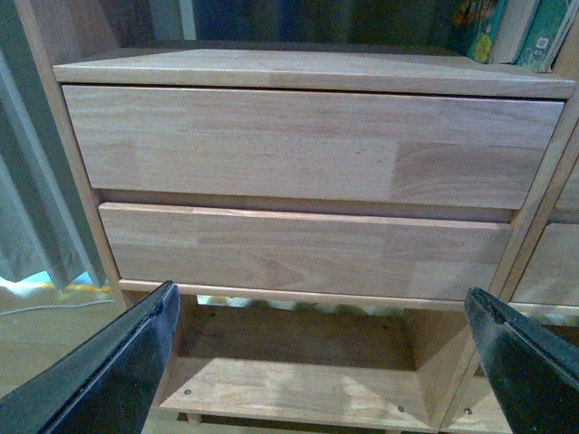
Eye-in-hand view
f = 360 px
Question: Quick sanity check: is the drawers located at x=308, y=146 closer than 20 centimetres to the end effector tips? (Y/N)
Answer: N

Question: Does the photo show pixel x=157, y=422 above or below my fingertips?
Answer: below

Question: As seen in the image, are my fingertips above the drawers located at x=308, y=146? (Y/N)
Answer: N

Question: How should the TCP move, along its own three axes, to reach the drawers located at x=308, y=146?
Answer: right by 1.4 centimetres / down by 6.3 centimetres / forward by 32.5 centimetres

